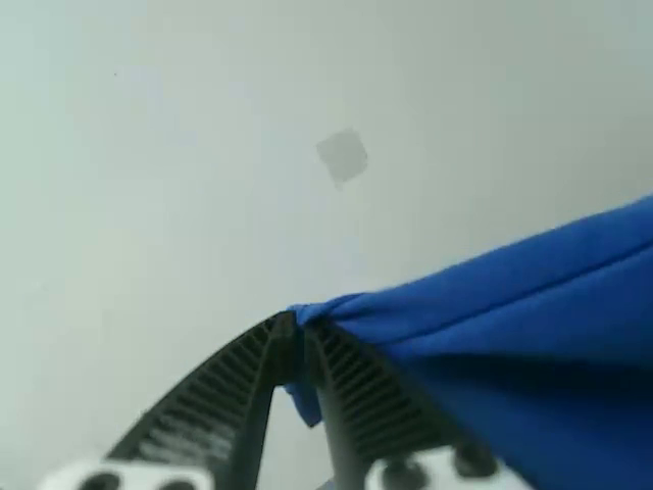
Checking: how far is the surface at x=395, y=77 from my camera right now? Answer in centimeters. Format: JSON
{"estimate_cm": 60.4}
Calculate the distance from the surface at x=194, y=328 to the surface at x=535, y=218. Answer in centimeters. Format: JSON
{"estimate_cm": 50.1}
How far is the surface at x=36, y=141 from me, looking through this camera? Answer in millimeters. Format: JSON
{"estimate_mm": 571}
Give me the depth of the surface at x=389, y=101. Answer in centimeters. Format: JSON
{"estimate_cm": 61.0}
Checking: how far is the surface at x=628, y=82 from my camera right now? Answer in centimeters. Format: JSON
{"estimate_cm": 66.5}
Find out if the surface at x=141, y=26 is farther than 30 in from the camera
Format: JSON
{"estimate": false}
